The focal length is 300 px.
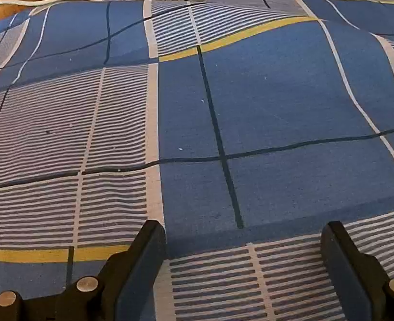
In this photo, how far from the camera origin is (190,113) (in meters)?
0.175

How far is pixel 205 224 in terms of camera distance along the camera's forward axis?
0.411 ft

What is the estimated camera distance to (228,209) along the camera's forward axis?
0.129m

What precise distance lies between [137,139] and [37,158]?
0.065m

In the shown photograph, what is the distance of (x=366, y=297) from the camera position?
0.064 meters

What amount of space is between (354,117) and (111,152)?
145mm

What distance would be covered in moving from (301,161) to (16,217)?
153 millimetres

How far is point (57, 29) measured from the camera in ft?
0.899

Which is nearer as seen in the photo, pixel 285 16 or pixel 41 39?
pixel 285 16

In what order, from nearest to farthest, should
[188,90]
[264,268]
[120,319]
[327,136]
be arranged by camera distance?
[120,319], [264,268], [327,136], [188,90]

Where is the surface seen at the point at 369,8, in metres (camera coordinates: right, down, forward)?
(0.208, -0.189, 0.285)

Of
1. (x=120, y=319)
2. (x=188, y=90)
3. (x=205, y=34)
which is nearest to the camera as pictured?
(x=120, y=319)

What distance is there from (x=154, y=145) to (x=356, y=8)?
0.982 feet

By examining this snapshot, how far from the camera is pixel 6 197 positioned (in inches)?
5.70

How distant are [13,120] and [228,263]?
0.185m

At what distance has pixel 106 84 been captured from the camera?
20.5 cm

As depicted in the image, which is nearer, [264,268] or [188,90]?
[264,268]

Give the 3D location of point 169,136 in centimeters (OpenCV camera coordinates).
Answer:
(-1.5, -1.3, 16.3)

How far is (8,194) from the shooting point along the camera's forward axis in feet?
0.477

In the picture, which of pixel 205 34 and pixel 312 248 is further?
pixel 205 34

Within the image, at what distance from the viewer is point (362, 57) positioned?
17.3 cm

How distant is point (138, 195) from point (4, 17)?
0.435 m

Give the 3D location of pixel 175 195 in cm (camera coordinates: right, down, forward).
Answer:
(-1.0, 1.6, 13.7)
